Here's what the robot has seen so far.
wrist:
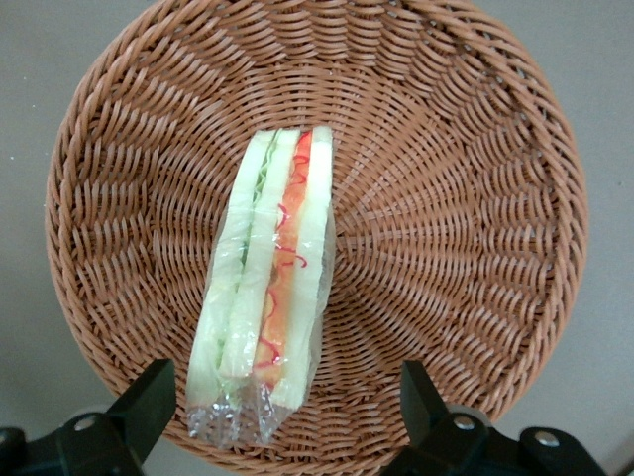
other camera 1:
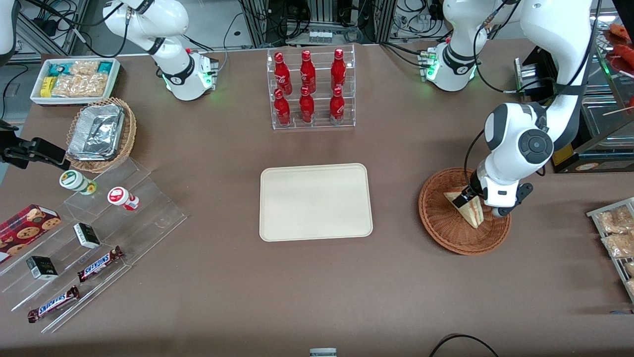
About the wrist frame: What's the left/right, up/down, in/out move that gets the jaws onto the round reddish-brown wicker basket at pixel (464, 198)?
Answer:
Right by 10.6 centimetres / up by 6.6 centimetres / forward by 9.5 centimetres
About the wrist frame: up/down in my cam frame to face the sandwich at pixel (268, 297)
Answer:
Up
